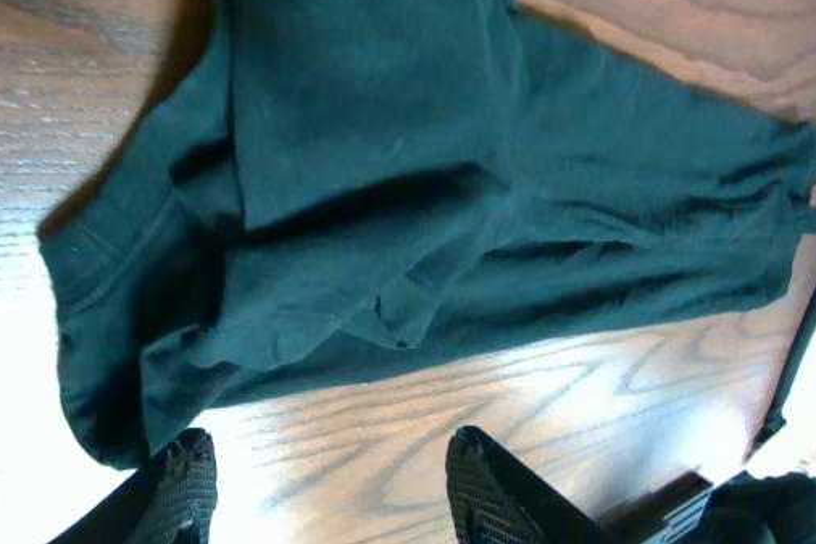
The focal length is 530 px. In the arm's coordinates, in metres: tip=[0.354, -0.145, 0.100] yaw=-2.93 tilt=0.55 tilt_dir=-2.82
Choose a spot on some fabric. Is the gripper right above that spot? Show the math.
Fabric: pixel (420, 188)
Spot straight below the gripper: (169, 261)
Offset right in the picture ≈ 0.098 m
Offset up in the picture ≈ 0.017 m
Picture right, in the arm's axes = (cos(yaw), sin(yaw)) = (cos(-2.93), sin(-2.93)) = (-0.978, -0.210)
Picture up, in the arm's axes = (-sin(yaw), cos(yaw)) = (0.210, -0.978)
Move = offset right · picture right + offset up · picture up = 0.098 · (-0.978, -0.210) + 0.017 · (0.210, -0.978) = (-0.092, -0.037) m
New position = tip + move = (0.354, -0.145) + (-0.092, -0.037) = (0.262, -0.182) m
Distance to move = √((-0.092)² + (-0.037)²) = 0.099 m
Lined up (within 0.02 m)? 0.099 ≥ 0.02, so no
